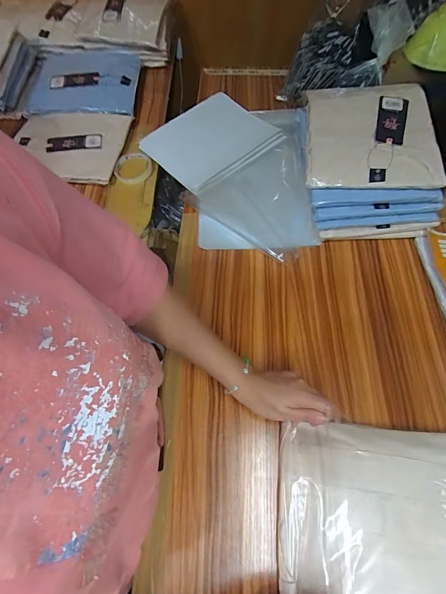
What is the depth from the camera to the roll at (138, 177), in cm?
70.0
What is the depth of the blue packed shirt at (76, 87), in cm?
81.4
